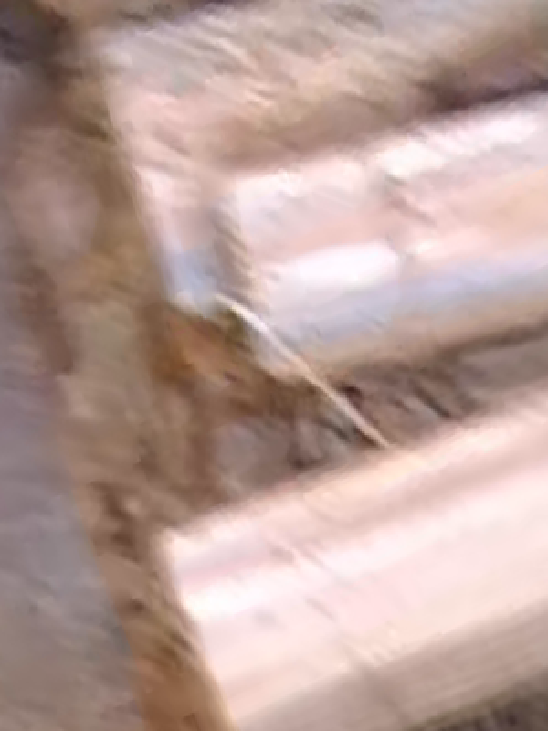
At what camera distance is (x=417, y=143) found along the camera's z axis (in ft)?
1.399

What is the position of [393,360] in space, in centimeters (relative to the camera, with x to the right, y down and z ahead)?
(3.7, -0.1, 43.3)

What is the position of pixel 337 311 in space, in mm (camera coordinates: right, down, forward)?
(19, -17, 424)

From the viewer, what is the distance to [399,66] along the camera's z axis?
1.435 ft

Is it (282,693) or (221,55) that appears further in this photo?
(221,55)

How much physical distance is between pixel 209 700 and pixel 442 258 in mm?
151

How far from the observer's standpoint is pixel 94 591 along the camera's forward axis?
1.219 m

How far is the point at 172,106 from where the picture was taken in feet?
1.402

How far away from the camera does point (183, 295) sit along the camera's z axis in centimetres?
44.6

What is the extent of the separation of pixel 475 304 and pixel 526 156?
48mm

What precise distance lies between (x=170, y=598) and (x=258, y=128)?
15.1 centimetres

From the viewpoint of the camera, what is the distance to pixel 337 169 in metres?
0.424

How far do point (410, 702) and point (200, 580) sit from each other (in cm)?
6.7

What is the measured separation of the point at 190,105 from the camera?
16.88 inches

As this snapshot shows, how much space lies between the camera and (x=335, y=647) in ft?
1.255

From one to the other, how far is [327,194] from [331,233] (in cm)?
1.2

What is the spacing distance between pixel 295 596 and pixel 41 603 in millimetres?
884

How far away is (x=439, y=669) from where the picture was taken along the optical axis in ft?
1.263

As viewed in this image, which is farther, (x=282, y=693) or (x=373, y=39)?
(x=373, y=39)

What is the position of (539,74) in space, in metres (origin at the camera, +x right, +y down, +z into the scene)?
(0.081, -0.090, 0.431)
